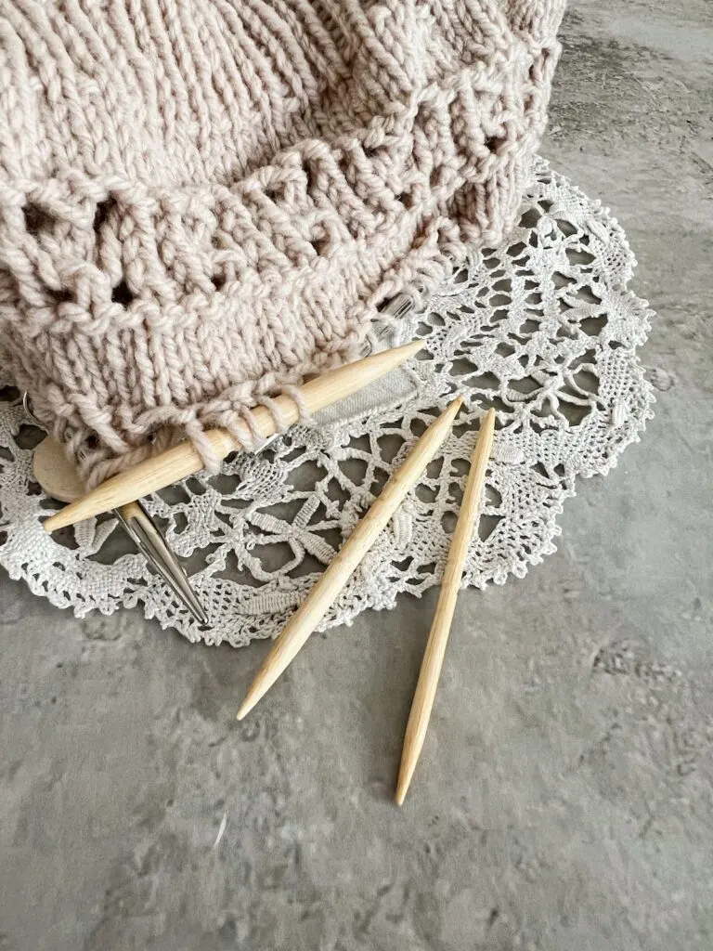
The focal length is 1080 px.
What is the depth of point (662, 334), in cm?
33.2
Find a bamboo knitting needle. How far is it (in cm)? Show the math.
Position in the image: (444, 609)
Endpoints: (398, 803), (492, 410)
Span in pixels = √((492 - 398)² + (803 - 410)²) = 404 px
Physical span ≈ 10.0 cm
Depth = focal length × physical span / span in pixels = 1080 × 10.0 / 404 = 26.7 cm
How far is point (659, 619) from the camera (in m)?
0.276
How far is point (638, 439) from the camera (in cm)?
30.7
